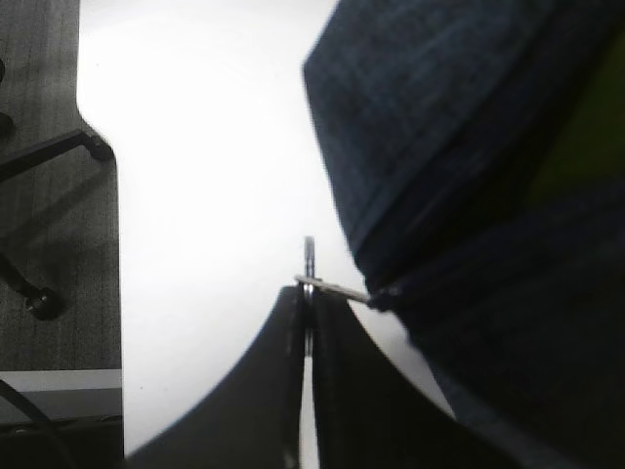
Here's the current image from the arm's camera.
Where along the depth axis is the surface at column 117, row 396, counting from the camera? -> 69.5 centimetres
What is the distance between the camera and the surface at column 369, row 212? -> 7.6 centimetres
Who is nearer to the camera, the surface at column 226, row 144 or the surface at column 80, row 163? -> the surface at column 226, row 144
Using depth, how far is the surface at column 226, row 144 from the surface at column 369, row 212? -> 19.1 centimetres
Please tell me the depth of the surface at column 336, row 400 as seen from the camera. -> 7.1 centimetres
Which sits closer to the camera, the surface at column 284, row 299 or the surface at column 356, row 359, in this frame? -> the surface at column 356, row 359
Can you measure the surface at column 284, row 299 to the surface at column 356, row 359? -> 2.7 centimetres
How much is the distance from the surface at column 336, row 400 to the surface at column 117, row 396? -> 72.4 centimetres
